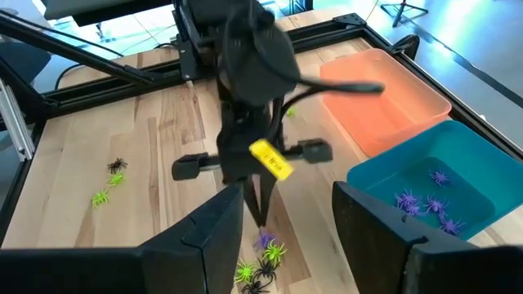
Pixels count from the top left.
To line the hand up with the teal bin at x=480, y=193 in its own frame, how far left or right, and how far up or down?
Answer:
right: 10.9 inches and down: 5.0 inches
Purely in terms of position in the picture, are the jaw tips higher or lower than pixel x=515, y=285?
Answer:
higher
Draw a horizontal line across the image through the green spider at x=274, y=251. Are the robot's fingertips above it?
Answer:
yes
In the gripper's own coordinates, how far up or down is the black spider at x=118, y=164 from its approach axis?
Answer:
down: 5.2 inches
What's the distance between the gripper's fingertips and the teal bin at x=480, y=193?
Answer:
14.6 inches
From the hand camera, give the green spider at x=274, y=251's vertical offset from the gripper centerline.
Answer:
down: 7.3 inches
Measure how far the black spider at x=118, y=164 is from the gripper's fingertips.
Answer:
17.0 inches
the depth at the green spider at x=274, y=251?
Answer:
13.2 inches
